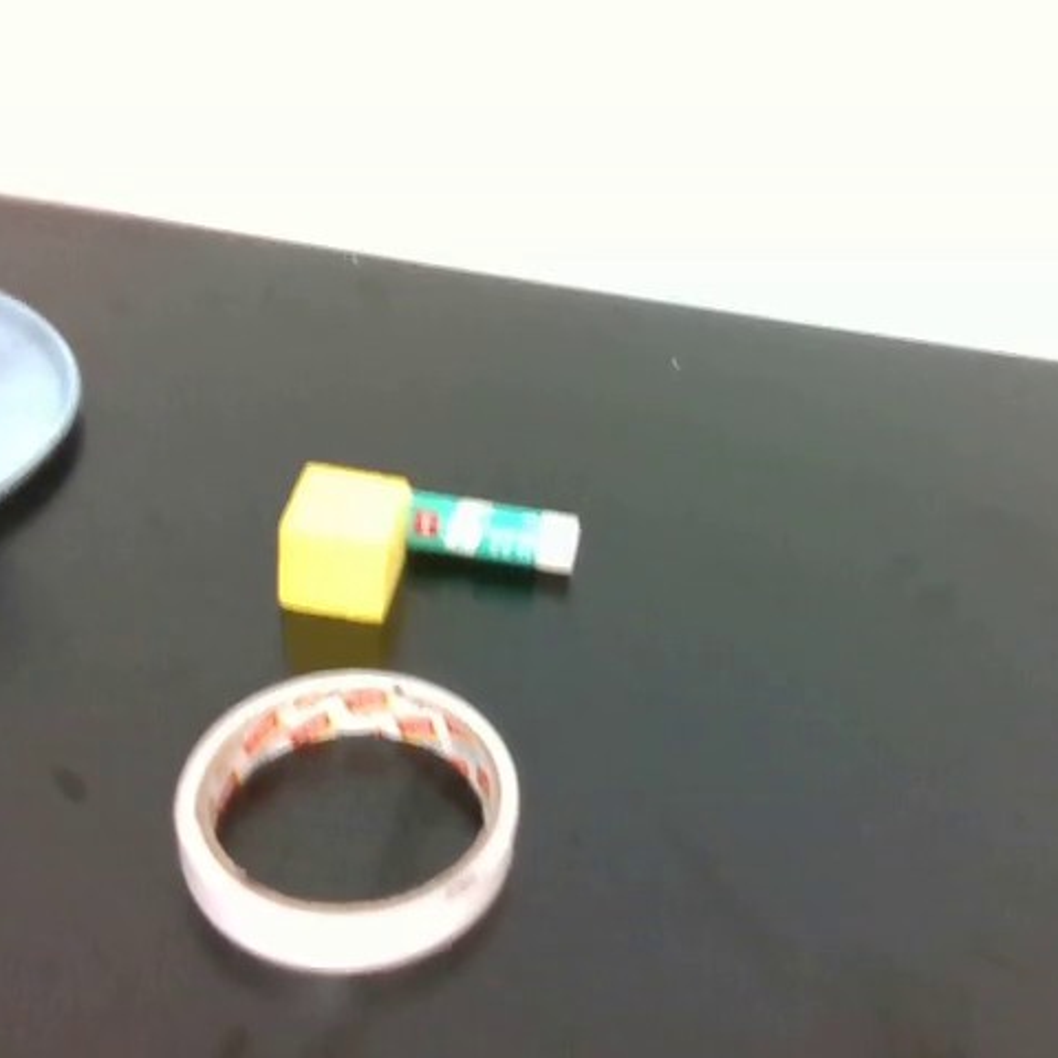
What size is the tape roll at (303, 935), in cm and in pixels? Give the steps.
Physical size ≈ 9.0 cm
Opposite edges: (175, 822), (516, 822)
Apparent size = 516 − 175 = 341 px
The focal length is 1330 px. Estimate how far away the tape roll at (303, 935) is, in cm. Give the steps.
Distance = focal length × physical size / apparent size = 1330 × 9.0 / 341 = 35.1 cm
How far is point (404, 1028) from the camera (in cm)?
34.0
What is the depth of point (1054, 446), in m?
0.609
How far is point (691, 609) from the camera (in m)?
0.483
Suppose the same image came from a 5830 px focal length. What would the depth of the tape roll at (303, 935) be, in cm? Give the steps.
Distance = focal length × physical size / apparent size = 5830 × 9.0 / 341 = 153.9 cm
